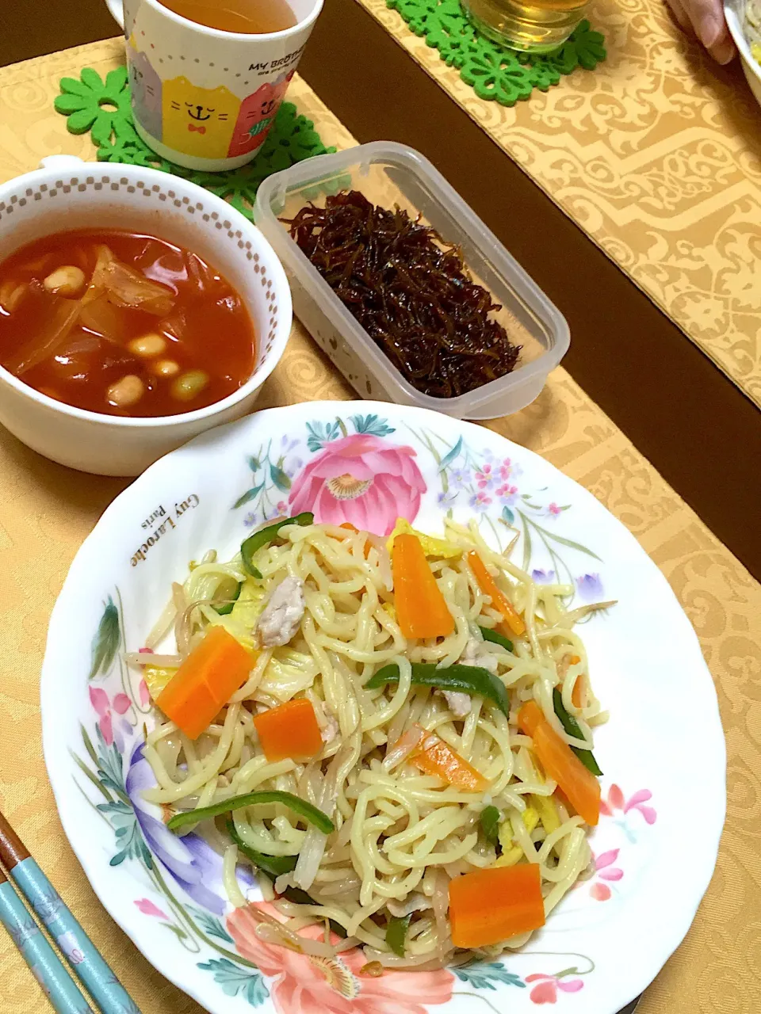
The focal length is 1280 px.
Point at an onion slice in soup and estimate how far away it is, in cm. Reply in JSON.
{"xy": [127, 286], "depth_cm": 48.0}
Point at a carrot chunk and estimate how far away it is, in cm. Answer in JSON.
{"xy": [561, 764], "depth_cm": 46.1}
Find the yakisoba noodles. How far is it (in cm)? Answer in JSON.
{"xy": [384, 738], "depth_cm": 46.0}
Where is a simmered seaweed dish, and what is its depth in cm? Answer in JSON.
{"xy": [407, 294], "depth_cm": 54.9}
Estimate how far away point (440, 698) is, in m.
0.474
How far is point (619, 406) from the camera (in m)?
0.586
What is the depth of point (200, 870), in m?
0.427
